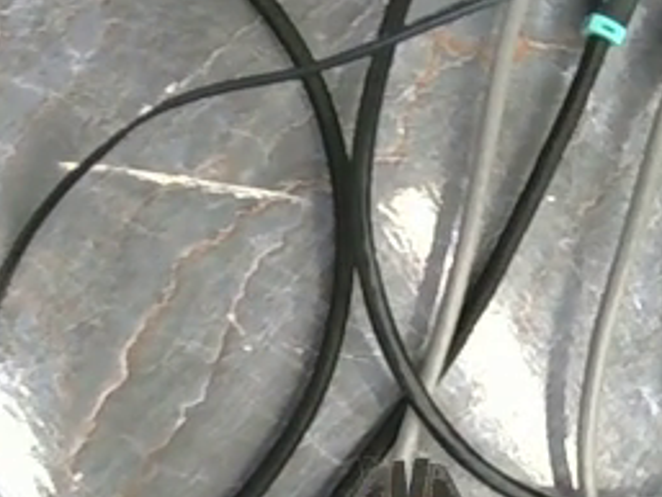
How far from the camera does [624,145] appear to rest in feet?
1.042

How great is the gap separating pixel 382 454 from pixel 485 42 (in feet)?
0.417

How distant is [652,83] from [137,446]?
19.3 centimetres

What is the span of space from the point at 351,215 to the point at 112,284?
6.9cm

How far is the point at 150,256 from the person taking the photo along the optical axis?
286mm

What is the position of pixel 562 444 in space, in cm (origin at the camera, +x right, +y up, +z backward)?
(7.4, -6.2, -31.3)

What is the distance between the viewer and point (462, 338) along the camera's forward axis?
0.299 metres

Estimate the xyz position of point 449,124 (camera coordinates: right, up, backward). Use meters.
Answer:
(0.036, 0.036, -0.305)

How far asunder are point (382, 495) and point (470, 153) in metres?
0.192

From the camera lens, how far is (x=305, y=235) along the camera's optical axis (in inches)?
11.63

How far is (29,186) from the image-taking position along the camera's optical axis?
280mm

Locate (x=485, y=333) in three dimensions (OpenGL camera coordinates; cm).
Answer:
(4.8, -2.6, -30.7)

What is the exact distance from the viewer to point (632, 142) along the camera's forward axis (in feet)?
1.044

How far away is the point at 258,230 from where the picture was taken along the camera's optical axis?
293 millimetres

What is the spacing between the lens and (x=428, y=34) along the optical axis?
0.997 feet

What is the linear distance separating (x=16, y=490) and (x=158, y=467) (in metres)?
0.038

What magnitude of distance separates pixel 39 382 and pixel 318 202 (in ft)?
0.302

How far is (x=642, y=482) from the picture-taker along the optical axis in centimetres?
31.9
